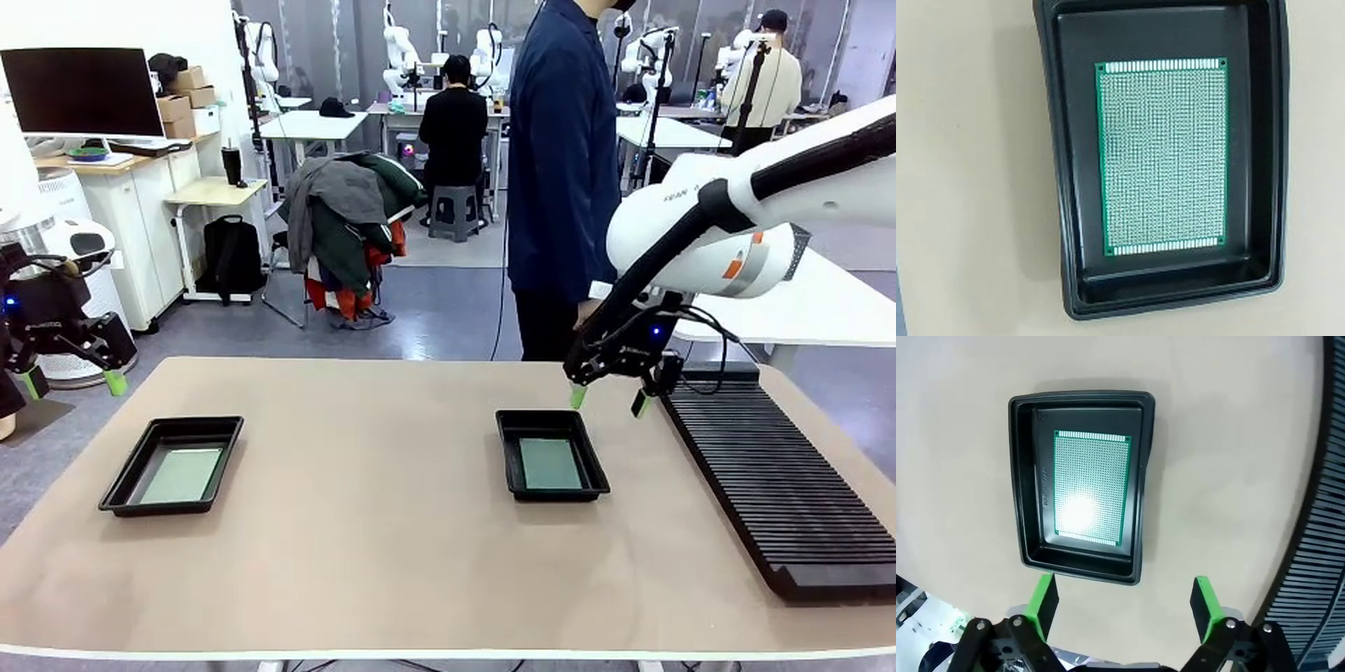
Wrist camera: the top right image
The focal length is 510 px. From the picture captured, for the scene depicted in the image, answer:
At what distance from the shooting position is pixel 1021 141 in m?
0.292

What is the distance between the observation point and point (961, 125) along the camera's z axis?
0.284 m

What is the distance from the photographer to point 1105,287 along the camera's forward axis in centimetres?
30.8

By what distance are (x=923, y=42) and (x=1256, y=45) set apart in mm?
194

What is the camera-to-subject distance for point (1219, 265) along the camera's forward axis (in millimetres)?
325

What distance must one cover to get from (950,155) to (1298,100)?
0.726ft

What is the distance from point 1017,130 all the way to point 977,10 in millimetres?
74

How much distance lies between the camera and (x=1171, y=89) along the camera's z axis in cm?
29.8

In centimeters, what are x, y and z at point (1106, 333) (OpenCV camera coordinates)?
(-0.8, 11.3, 33.2)

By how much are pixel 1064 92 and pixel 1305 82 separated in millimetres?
156

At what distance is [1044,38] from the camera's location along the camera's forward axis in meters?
0.249

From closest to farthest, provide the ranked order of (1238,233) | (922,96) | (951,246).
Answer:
(922,96), (951,246), (1238,233)

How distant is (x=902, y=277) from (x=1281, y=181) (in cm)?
24.4

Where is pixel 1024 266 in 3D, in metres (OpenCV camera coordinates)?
(-0.060, 0.062, 0.311)

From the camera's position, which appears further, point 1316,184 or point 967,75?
point 1316,184

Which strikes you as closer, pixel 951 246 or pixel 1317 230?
pixel 951 246

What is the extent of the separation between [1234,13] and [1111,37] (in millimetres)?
76

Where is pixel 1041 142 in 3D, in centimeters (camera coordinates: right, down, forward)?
(-4.6, -1.5, 29.4)

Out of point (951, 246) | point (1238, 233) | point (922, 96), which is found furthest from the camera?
point (1238, 233)

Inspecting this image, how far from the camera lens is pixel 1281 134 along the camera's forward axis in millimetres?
288

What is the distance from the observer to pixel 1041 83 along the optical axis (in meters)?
0.286

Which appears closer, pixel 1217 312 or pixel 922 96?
pixel 922 96

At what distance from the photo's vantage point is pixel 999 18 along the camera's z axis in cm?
27.3
